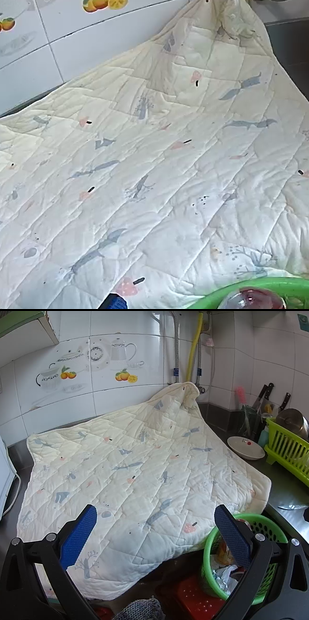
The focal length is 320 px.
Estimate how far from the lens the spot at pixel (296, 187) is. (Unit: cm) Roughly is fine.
36 centimeters
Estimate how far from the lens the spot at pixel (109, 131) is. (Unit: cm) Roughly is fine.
67 centimeters
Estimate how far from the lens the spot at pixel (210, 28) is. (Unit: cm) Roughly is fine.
58 centimeters
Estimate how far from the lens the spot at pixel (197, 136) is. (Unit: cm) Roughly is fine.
54 centimeters
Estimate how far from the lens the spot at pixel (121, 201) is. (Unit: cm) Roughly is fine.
46 centimeters
